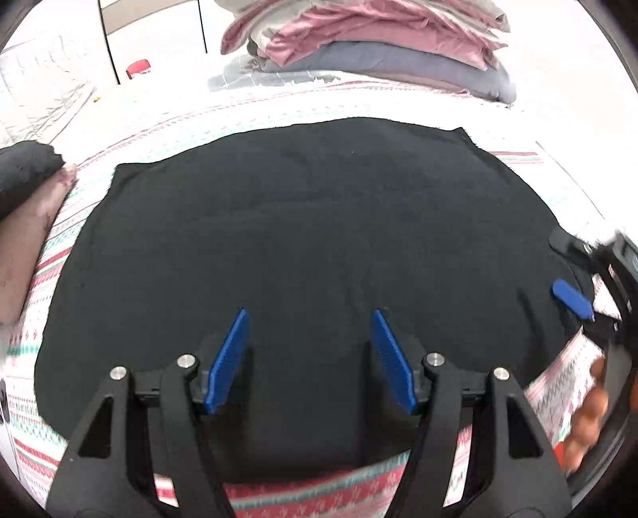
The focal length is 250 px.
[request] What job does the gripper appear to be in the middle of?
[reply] It seems to be folding pieces of cloth and stacking them.
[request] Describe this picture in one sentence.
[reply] A black gripper with blue fingertips is over a dark cloth spread on a patterned cover, with a stack of folded pink, grey and pale fabrics behind it and part of a person's hand at the right.
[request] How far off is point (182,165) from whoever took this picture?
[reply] 10.0 inches
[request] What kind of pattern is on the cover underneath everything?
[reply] Red, pink and green patterned stripes on white
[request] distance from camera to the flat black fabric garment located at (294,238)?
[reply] 7.8 inches
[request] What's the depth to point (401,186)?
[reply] 9.0 inches
